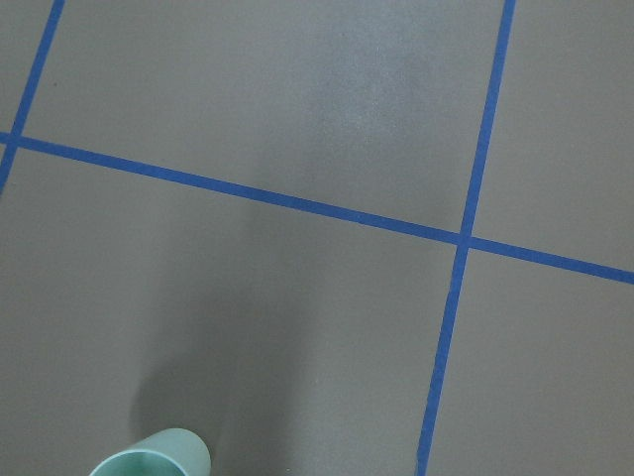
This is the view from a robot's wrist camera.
If I'm looking through this camera, how far away is the spot at pixel (565, 34) in inches? Return JSON. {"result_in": 16.3}
Estimate the camera's range to the spot at pixel (35, 330). (in inches) Return JSON. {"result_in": 14.9}
Where along the depth axis is the spot at pixel (312, 277), counting from the camera in inches? Return JSON. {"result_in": 15.2}
How far is the spot at pixel (279, 78) from where the picture was taken in inches? Return JSON. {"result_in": 16.1}
What is the distance between the spot at pixel (35, 330) and the spot at pixel (312, 277), measured point to point in inches? Return JSON. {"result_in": 9.3}
quick q: the spot at pixel (34, 368) under 9 inches from the cam? Return JSON. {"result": false}
Compute the depth of the spot at pixel (131, 134) in camera coordinates. (in inches) Return JSON. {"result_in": 15.8}
